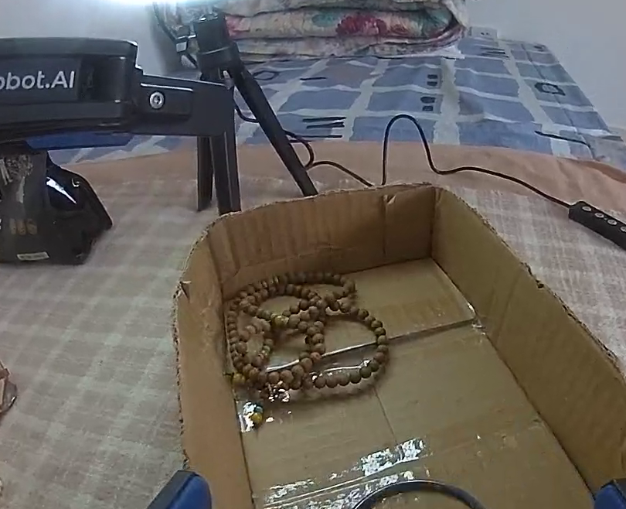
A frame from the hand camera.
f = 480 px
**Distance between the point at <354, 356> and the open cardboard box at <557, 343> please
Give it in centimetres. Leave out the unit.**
11.6

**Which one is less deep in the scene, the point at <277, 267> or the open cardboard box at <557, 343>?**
open cardboard box at <557, 343>

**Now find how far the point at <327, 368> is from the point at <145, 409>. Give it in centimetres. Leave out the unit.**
11.5

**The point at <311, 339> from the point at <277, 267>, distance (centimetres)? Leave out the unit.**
7.5

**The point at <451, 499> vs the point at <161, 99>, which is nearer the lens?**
point at <161, 99>

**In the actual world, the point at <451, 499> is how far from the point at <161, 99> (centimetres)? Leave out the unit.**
19.9

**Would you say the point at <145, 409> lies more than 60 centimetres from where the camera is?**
no

